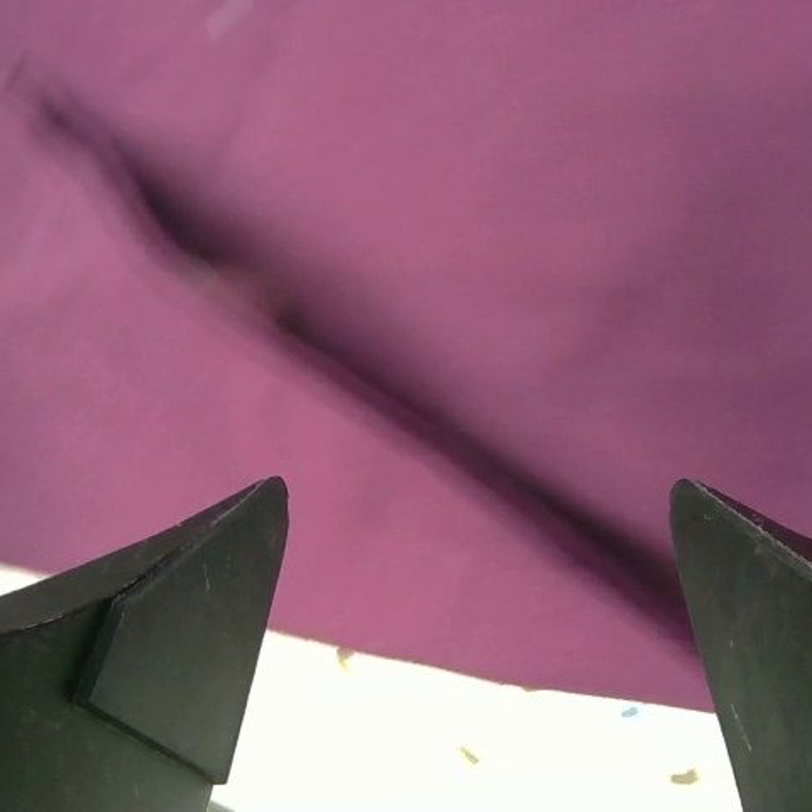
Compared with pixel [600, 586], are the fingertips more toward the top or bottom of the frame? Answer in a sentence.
The fingertips are nearer the top of the frame than pixel [600, 586].
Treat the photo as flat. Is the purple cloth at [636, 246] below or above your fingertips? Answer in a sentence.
The purple cloth at [636, 246] appears above the fingertips in the photo.
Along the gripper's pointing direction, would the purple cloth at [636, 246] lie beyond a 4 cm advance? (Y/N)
Y.
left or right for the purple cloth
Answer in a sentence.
Compared with the jaws, the purple cloth is off to the right.
